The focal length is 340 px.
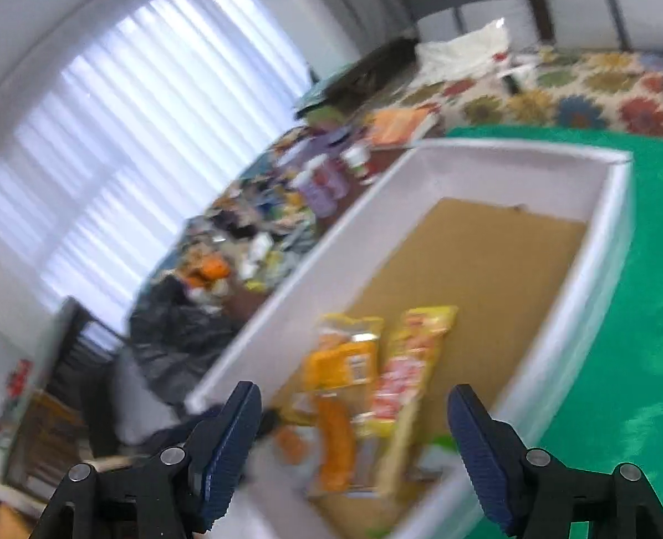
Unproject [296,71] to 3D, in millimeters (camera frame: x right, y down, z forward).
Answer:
(-336, -1798, 2727)

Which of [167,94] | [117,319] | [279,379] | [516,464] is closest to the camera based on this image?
[516,464]

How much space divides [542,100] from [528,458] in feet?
3.00

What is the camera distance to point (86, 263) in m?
2.29

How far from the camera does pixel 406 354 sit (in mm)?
349

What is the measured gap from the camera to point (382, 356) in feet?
1.26

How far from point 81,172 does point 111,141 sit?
0.34 metres

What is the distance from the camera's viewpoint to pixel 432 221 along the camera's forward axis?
49.3cm

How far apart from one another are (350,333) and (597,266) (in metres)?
0.29

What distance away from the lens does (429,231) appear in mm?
480

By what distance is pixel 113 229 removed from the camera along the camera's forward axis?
2.36m

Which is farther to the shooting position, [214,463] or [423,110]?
[423,110]

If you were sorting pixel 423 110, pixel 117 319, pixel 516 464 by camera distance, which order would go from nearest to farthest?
pixel 516 464 < pixel 423 110 < pixel 117 319

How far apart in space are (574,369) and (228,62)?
3.06 m

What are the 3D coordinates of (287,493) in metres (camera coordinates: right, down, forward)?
(-0.049, 0.230, 0.299)

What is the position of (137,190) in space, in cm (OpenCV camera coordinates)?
(-154.8, -66.0, 238.2)

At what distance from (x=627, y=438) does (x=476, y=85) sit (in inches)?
42.51

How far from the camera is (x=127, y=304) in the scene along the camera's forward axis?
2568 mm

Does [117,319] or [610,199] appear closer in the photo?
[610,199]

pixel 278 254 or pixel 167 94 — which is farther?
pixel 167 94

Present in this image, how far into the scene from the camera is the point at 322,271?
0.45m

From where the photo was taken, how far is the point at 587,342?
0.24 meters

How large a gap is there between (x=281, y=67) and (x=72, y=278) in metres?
2.51
